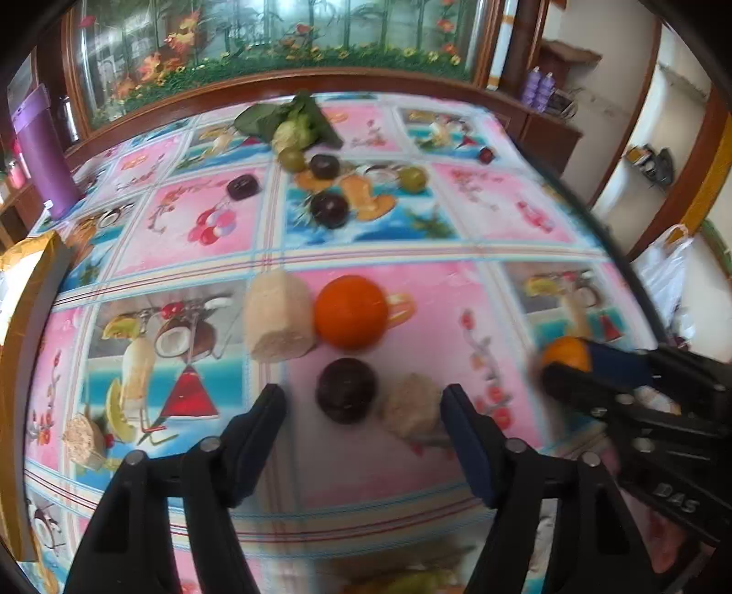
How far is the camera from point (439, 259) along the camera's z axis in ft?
0.586

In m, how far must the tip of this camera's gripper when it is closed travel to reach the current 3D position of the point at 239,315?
0.076

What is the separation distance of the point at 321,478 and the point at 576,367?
0.132m

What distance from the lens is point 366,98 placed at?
325 mm

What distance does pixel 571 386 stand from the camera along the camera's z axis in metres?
0.099

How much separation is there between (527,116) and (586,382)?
133.2cm

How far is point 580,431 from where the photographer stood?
0.118 metres

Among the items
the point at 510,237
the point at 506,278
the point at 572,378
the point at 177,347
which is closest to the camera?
the point at 572,378

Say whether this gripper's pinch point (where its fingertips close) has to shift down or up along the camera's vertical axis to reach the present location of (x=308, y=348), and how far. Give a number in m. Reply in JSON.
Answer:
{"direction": "up", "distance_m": 0.019}

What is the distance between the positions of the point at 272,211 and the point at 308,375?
0.430 ft

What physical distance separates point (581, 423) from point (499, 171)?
0.287m

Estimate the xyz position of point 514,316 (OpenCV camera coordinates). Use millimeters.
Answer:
(96, 1, 158)

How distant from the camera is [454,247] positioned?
187 mm

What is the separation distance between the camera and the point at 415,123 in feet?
1.023

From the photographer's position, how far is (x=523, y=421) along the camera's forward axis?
0.122 m

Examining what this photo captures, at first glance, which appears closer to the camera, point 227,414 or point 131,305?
point 227,414

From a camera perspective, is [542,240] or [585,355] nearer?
[585,355]

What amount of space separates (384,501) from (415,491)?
0.014 meters

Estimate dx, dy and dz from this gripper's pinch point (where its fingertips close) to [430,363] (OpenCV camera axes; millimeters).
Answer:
(35, -10, 8)

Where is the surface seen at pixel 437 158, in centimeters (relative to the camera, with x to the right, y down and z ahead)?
(8.5, -17.6, 27.2)

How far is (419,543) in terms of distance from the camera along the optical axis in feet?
0.293

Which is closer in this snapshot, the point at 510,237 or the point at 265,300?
the point at 265,300

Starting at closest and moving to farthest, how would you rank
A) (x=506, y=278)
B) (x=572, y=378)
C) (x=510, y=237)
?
(x=572, y=378), (x=506, y=278), (x=510, y=237)

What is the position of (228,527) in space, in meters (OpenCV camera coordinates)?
(-0.031, 0.050, 0.046)

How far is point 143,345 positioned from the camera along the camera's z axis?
12.7cm

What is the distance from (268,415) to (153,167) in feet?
1.190

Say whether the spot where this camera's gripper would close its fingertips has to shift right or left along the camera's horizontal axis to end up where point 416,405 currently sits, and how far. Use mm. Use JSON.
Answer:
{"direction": "right", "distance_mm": 23}
